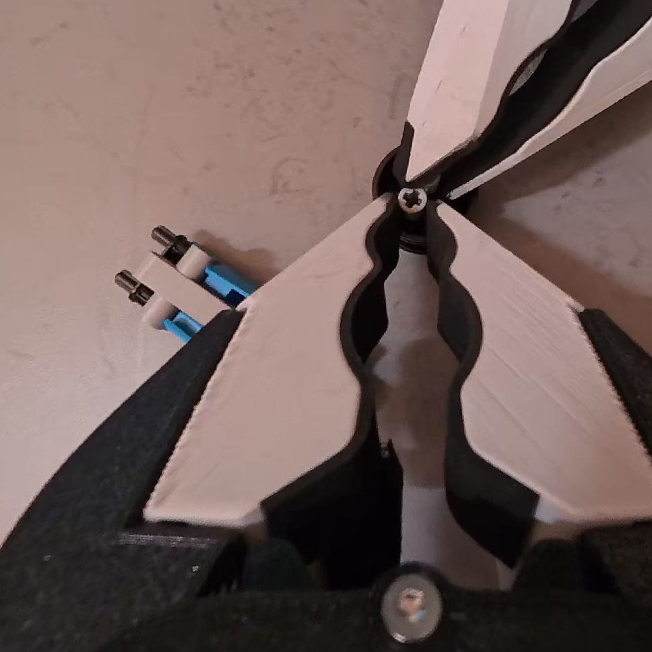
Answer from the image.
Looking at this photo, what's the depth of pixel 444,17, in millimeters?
106 mm

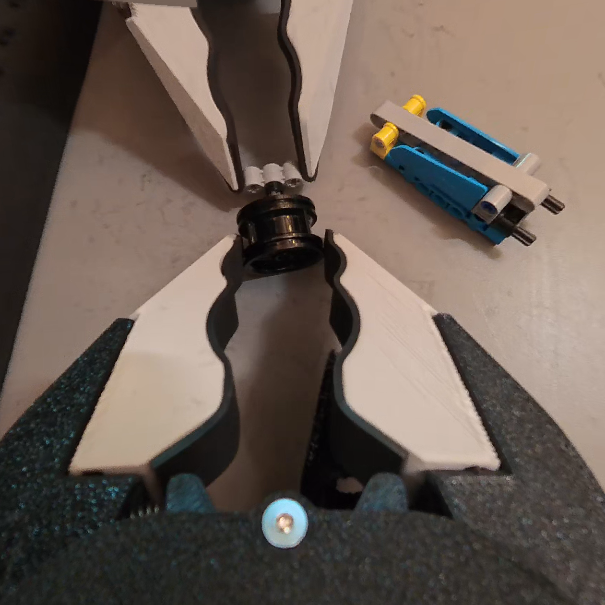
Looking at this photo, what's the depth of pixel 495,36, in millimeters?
168 mm

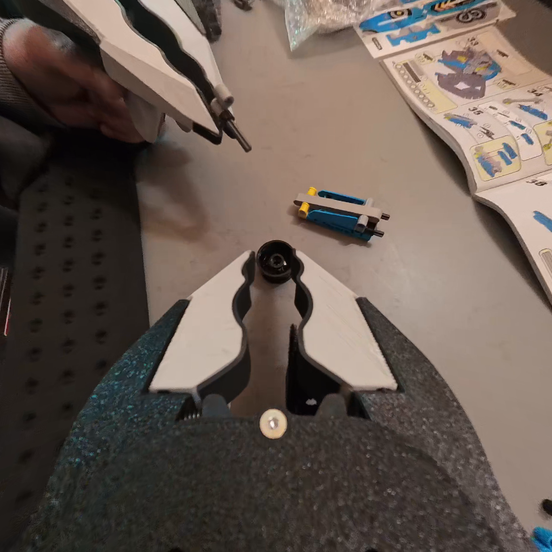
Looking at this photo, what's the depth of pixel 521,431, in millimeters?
150 mm

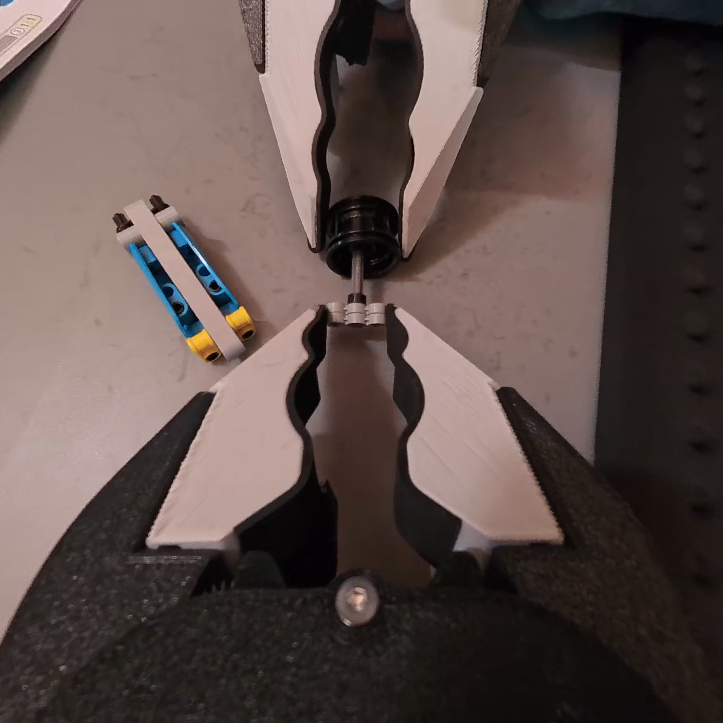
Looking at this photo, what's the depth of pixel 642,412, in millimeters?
149 mm

